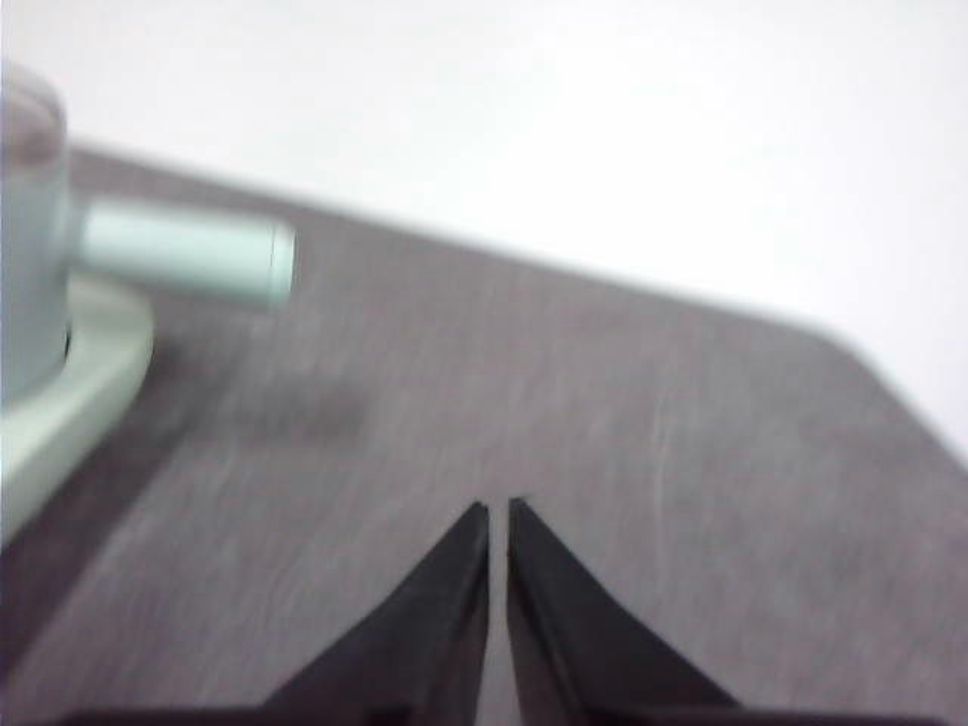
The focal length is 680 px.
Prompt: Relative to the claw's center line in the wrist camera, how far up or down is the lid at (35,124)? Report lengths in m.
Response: Up by 0.062 metres.

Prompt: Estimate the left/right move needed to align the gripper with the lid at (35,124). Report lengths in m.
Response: Left by 0.174 metres.

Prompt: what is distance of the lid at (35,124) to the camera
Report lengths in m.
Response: Around 0.257 metres.

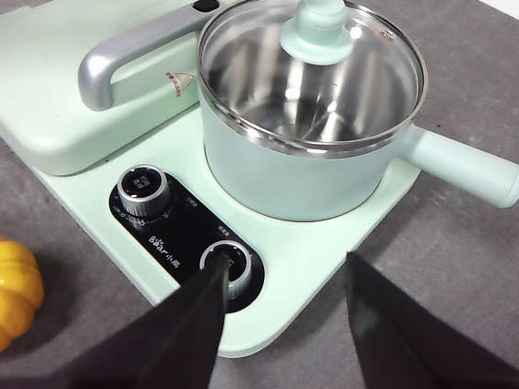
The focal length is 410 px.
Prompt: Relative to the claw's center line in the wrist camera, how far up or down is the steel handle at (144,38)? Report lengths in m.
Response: Up by 0.052 metres.

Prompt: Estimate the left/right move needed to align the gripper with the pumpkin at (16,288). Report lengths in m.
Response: Left by 0.175 metres.

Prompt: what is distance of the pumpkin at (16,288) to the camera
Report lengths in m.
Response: Around 0.267 metres.

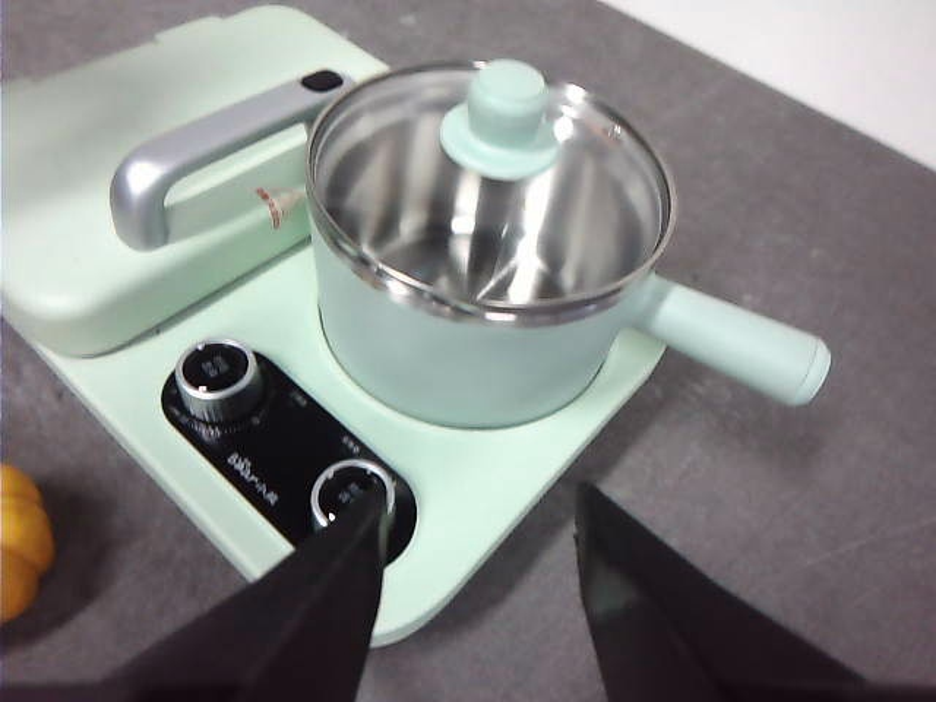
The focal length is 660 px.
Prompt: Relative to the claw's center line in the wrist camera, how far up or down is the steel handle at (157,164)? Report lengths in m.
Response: Up by 0.043 metres.

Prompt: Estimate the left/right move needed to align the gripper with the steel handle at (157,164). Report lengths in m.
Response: Left by 0.139 metres.

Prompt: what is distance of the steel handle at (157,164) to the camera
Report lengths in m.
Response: Around 0.284 metres.

